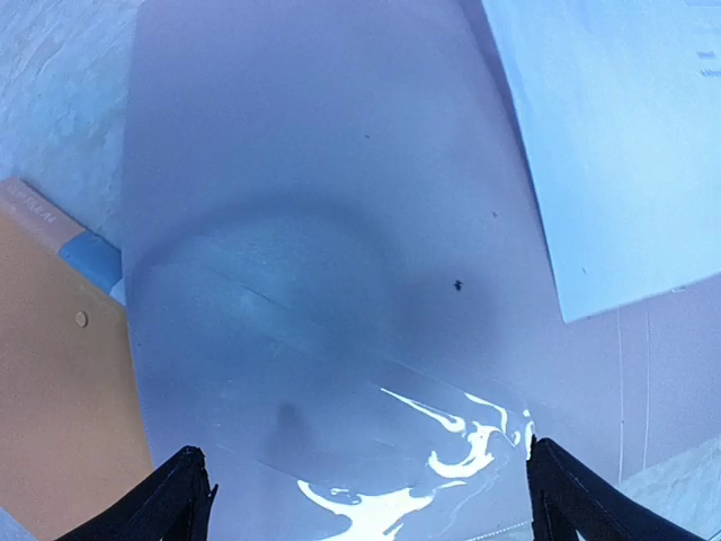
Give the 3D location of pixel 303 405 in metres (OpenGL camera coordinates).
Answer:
(-0.025, -0.058, -0.165)

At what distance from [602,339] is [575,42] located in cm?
16.1

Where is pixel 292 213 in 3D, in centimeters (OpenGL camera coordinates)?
(-3.0, 2.5, -17.1)

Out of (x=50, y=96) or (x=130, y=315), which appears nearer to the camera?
(x=130, y=315)

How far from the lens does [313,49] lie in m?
0.177

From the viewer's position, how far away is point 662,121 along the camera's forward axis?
170 millimetres

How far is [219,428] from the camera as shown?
160 mm

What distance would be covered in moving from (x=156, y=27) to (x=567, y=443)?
12.83 inches

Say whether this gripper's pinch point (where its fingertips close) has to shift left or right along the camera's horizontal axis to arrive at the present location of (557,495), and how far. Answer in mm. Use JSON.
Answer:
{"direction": "right", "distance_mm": 44}

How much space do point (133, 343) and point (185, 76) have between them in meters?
0.138

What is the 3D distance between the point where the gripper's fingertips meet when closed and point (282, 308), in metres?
0.089

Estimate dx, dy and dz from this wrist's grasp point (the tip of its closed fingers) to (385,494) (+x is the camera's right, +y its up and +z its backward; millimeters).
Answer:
(10, -53, -72)

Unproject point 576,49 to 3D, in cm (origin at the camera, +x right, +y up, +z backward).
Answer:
(11.8, 12.3, -17.4)

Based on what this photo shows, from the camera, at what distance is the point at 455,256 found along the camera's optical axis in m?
0.173

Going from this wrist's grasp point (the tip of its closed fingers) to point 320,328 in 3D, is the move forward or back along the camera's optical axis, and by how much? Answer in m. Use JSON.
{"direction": "forward", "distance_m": 0.074}

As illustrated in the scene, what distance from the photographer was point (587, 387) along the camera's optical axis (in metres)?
0.172

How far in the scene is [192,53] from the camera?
0.591 ft

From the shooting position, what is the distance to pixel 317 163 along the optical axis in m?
0.173

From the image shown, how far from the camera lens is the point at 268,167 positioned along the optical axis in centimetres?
17.3

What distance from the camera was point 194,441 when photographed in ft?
0.519

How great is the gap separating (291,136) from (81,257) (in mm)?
122

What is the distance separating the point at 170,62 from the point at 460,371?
0.219m

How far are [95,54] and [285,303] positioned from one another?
0.206m
